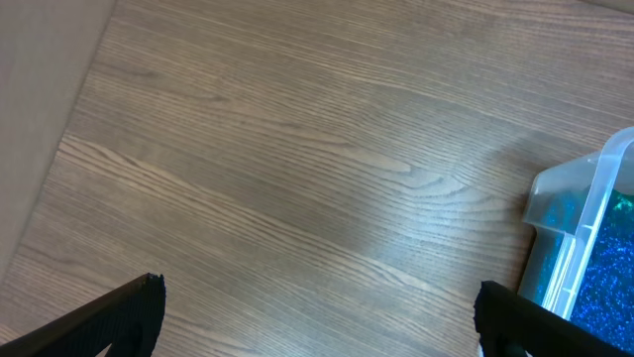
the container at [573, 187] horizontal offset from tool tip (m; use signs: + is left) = -0.23
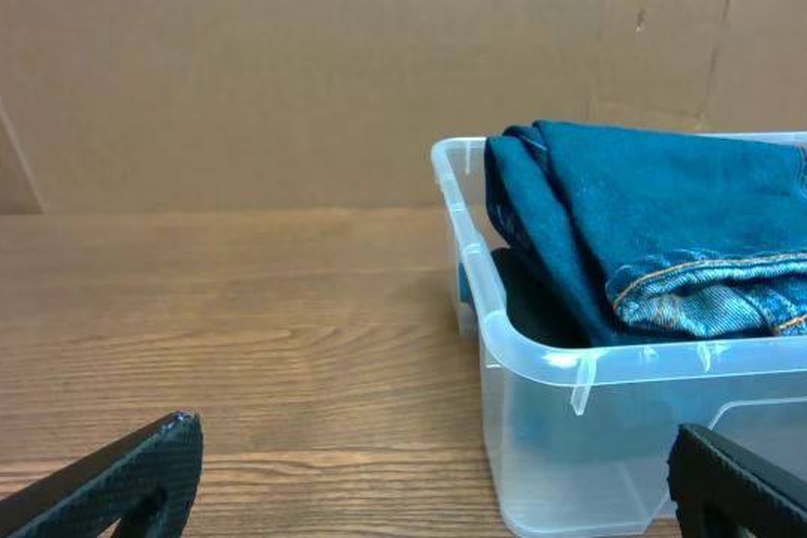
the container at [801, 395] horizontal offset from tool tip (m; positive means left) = -0.15
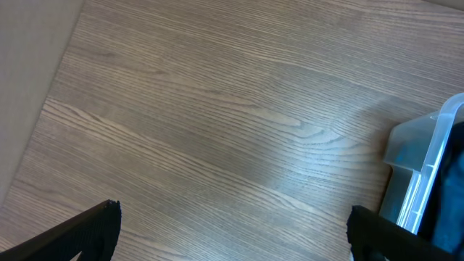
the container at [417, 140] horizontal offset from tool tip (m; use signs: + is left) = -0.23
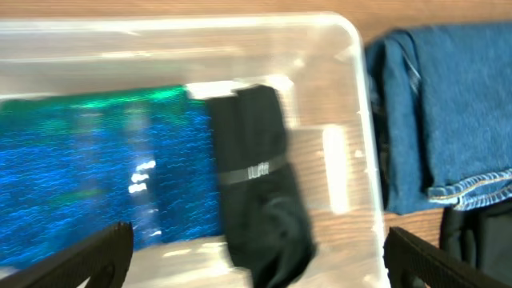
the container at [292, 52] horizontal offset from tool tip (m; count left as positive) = -0.04
